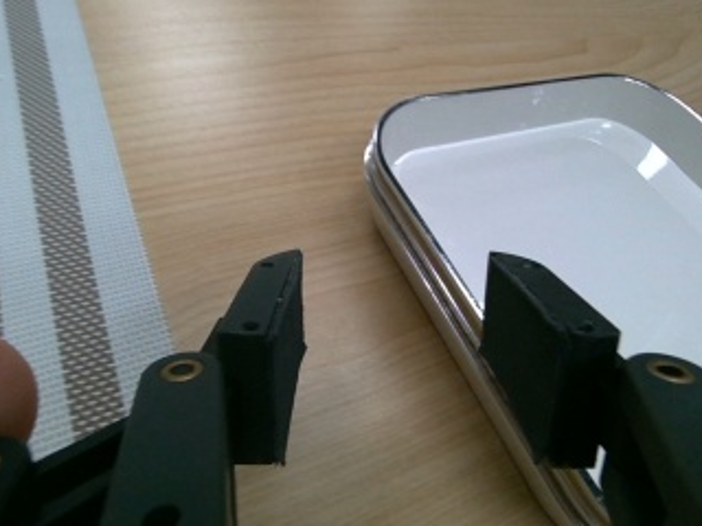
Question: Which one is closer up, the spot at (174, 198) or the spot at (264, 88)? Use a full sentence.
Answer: In the depth comparison of the spot at (174, 198) and the spot at (264, 88), the closer one is the spot at (174, 198).

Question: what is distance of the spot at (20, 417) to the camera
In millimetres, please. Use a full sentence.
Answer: The spot at (20, 417) is at a depth of 64 mm.

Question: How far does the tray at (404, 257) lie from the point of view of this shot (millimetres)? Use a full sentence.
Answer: The depth of the tray at (404, 257) is 144 mm.

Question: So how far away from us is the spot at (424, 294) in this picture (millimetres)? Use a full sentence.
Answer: The range from the camera to the spot at (424, 294) is 141 mm.

